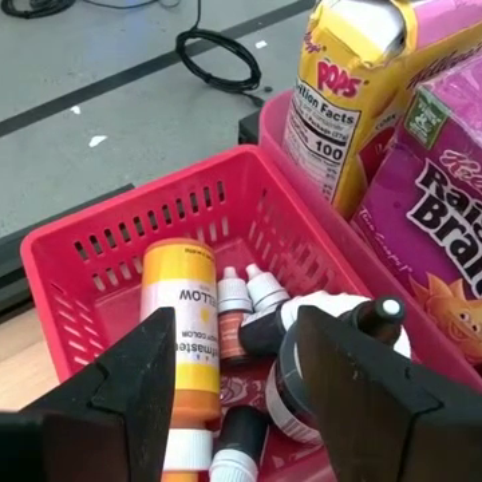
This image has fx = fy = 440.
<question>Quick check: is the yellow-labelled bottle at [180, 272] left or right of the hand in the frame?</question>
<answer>left</answer>
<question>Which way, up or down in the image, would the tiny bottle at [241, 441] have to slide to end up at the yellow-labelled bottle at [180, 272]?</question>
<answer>up</answer>
